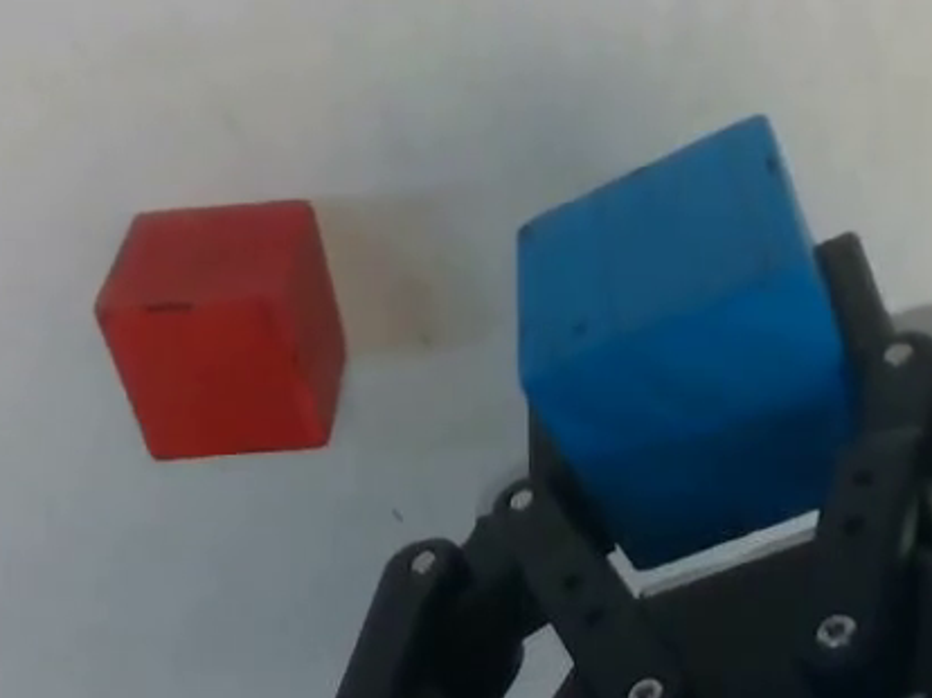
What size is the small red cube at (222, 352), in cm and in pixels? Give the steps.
True size ≈ 6.8 cm
Edge pixels: (211, 207), (230, 454)
Apparent size = √((230 − 211)² + (454 − 207)²) = 248 px
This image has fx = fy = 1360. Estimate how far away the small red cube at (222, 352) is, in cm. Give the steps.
Distance = focal length × true size / apparent size = 1360 × 6.8 / 248 = 37.3 cm
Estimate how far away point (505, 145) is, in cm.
36.5
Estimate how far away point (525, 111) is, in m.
0.359
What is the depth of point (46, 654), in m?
0.502
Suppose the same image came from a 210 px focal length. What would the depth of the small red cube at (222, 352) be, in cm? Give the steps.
Distance = focal length × true size / apparent size = 210 × 6.8 / 248 = 5.8 cm
